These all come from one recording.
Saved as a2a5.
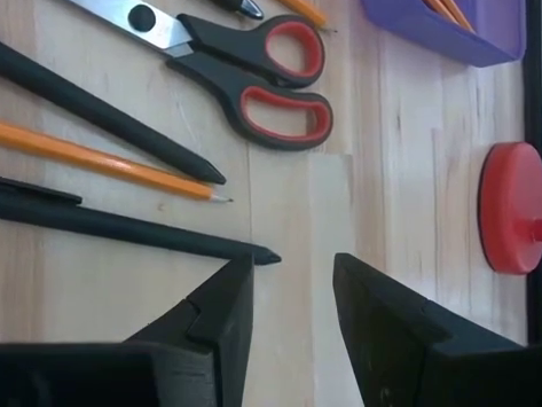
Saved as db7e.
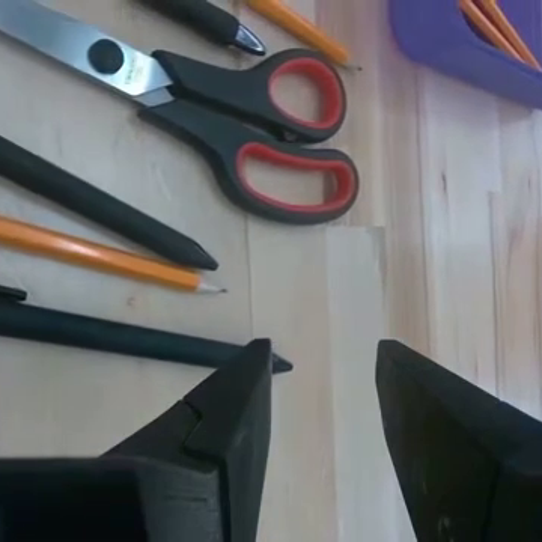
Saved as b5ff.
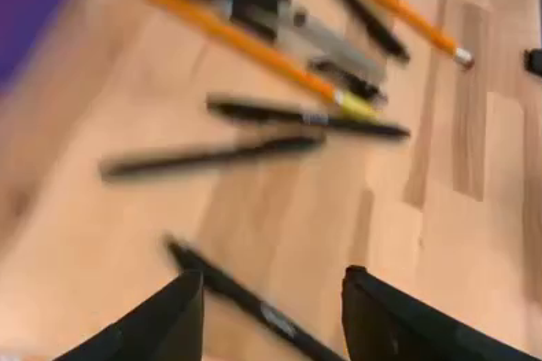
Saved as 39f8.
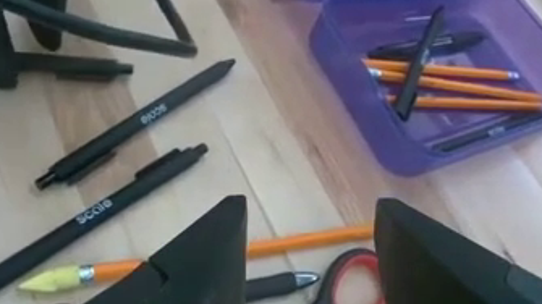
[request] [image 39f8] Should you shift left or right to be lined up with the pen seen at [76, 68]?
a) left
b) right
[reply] a) left
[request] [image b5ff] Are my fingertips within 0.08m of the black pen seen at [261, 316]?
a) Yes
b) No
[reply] b) No
